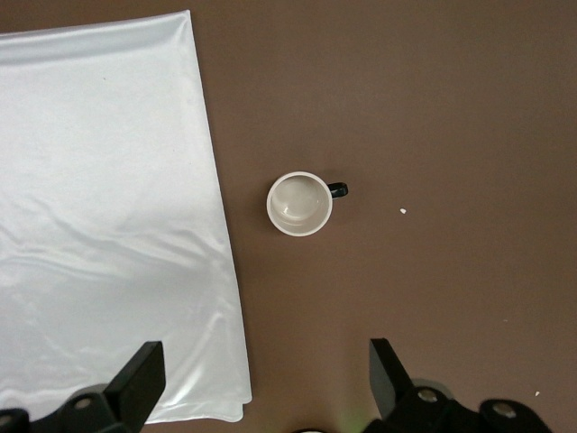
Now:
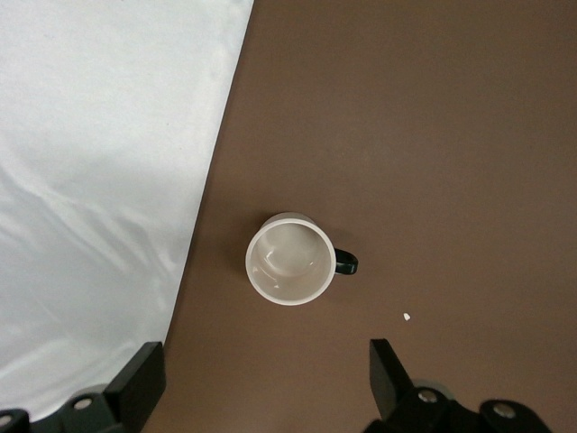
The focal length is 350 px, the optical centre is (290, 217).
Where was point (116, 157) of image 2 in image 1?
[150, 189]
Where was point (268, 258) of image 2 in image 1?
[285, 212]
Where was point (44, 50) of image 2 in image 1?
[69, 138]
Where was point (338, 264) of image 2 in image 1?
[332, 192]
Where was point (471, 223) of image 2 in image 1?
[418, 122]
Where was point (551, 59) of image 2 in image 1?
out of view
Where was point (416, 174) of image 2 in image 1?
[363, 105]
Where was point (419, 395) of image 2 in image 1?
on the gripper
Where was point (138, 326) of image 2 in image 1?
[217, 299]
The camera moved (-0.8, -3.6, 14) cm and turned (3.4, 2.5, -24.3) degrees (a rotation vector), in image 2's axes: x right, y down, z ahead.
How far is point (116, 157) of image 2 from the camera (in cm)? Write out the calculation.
In image 1: (150, 189)
Lens distortion: small
Corrected for the turn = (150, 189) rotated by (-3.4, -2.5, 24.3) degrees = (154, 150)
Parallax in x = 154 − 116 = 38 px
Pixels from centre = 154 − 290 = -136 px
Depth = (focal length × move right − pixels from centre × move ahead) ÷ parallax = (350 × (-0.8) − (-136) × 14) ÷ 38 = (-280 − (-1904)) ÷ 38 = 1624 ÷ 38 = 42.7 cm
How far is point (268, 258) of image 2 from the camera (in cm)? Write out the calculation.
In image 1: (285, 212)
Lens distortion: small
Corrected for the turn = (285, 212) rotated by (-3.4, -2.5, 24.3) degrees = (268, 227)
Parallax in y = 227 − 258 = -31 px
Pixels from centre = 227 − 217 = 10 px
Depth = (focal length × move down − pixels from centre × move ahead) ÷ parallax = (350 × (-3.6) − 10 × 14) ÷ (-31) = (-1260 − 140) ÷ (-31) = -1400 ÷ (-31) = 45.2 cm
